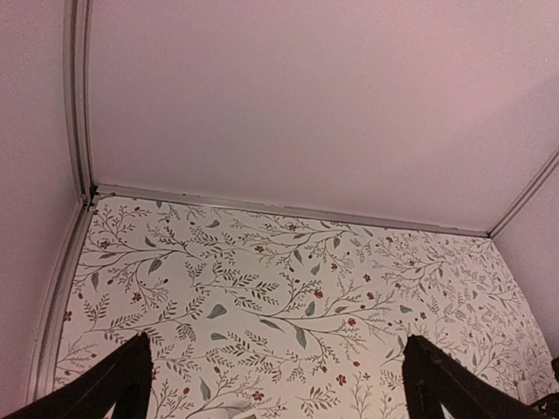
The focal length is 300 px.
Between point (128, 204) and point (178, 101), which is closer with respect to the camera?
point (178, 101)

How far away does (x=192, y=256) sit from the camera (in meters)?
0.46

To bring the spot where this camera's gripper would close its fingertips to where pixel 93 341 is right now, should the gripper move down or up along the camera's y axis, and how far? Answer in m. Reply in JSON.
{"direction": "down", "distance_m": 0.125}

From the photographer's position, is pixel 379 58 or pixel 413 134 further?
pixel 413 134

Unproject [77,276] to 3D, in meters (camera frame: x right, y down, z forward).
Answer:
(-0.291, 0.104, 0.361)

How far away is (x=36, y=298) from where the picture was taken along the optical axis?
309 mm

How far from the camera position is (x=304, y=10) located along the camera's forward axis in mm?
354

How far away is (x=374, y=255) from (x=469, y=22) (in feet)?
1.60

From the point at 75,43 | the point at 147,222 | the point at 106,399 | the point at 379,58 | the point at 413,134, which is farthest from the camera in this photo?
the point at 413,134

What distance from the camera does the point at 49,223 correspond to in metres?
0.36

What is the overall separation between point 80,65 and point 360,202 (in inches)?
23.60

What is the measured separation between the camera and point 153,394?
292 millimetres

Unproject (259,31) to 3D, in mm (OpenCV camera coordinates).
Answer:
(-23, -244, 371)

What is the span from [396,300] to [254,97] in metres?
0.44

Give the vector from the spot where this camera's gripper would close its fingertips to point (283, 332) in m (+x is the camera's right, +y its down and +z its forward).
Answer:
(0.010, 0.135, 0.319)

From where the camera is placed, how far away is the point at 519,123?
21.35 inches

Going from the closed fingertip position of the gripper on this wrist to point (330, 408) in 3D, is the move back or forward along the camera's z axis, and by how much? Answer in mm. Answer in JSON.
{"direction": "forward", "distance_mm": 250}

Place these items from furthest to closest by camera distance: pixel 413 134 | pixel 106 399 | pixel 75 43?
pixel 413 134, pixel 75 43, pixel 106 399

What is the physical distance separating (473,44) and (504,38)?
0.08 meters

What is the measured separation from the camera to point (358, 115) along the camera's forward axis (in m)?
0.49

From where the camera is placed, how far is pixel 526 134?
22.45 inches

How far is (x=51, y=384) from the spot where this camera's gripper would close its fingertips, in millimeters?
358

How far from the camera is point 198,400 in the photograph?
307 mm

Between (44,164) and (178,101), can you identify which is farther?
(178,101)

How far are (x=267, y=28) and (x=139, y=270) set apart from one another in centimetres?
39.8

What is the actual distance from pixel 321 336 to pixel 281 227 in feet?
0.73

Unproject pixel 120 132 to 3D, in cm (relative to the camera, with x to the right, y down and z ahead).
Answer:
(-26.1, -12.3, 44.4)
